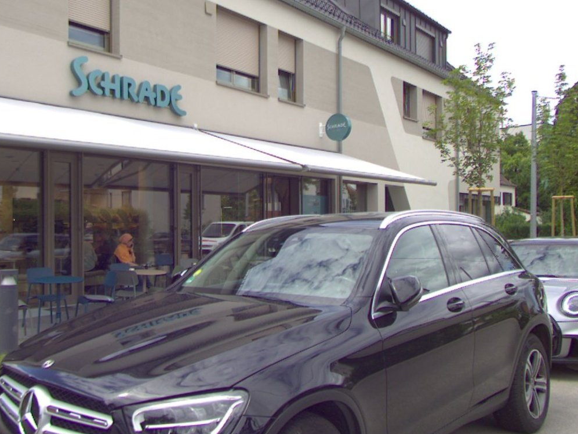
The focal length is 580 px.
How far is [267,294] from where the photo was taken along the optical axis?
16.0 ft

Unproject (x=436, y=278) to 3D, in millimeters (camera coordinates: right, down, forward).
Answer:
(962, 400, 4080)

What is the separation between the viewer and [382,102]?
19.2m

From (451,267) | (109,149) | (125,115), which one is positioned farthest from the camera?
(125,115)

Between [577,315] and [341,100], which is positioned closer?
[577,315]

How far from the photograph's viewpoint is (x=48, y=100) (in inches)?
359

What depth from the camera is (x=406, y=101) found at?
71.2ft

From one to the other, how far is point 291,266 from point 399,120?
53.2 ft

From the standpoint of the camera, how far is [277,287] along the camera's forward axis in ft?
15.9

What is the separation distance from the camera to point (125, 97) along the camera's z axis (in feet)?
34.5

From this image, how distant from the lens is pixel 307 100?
1569 cm

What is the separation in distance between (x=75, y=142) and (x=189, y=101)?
580 cm

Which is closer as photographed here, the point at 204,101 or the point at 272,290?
the point at 272,290

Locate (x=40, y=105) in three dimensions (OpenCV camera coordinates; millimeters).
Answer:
(-3710, -1614, 8185)

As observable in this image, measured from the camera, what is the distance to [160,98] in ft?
36.5

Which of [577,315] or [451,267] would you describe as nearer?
[451,267]

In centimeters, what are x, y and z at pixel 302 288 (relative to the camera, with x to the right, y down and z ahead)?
(10, 55, 474)

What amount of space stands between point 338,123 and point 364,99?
273 centimetres

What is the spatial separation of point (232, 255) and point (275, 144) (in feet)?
27.7

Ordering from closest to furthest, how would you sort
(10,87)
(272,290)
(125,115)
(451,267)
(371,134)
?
(451,267) → (272,290) → (10,87) → (125,115) → (371,134)

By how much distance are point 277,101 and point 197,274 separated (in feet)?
36.2

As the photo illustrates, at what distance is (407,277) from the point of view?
4300 mm

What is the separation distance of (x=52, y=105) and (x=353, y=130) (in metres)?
10.7
